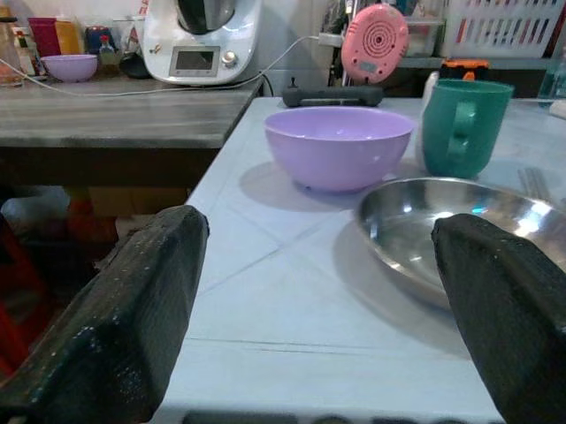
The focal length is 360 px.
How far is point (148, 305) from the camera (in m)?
0.062
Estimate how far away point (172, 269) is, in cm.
7.3
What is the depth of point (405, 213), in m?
0.294
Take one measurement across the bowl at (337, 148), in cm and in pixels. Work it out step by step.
True size ~ 12.0 cm
Opposite edges: (271, 148), (405, 148)
Apparent size = 405 - 271 = 134 px
